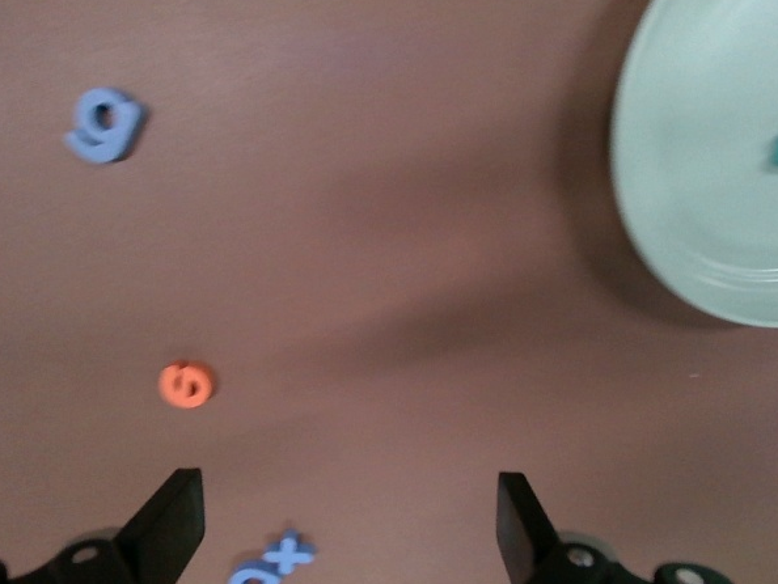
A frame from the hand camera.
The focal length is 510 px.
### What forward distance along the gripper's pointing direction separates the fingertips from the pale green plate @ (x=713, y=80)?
Something like 77 millimeters.

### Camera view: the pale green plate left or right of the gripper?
For the pale green plate, it's right.

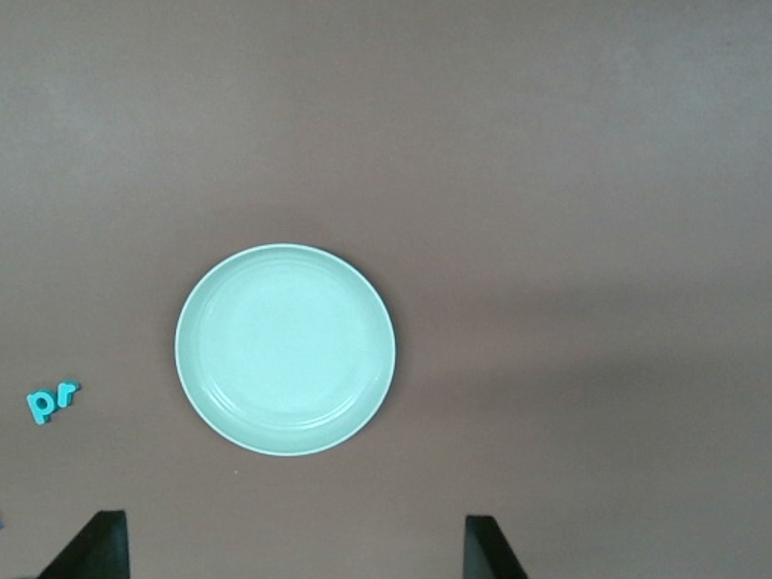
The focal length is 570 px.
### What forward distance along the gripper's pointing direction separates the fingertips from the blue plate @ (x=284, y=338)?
Something like 373 millimeters.

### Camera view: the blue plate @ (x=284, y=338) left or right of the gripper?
For the blue plate @ (x=284, y=338), it's left.

